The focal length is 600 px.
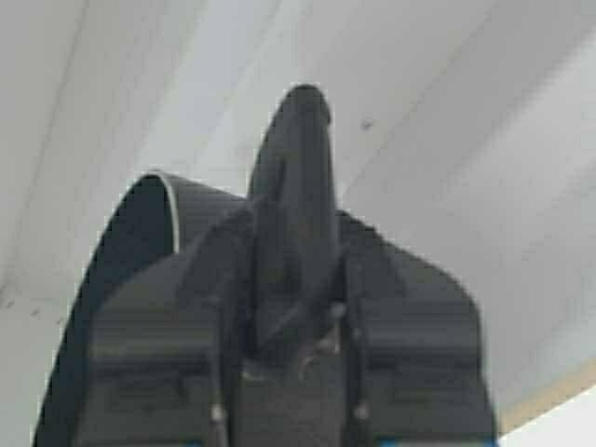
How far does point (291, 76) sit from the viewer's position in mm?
502
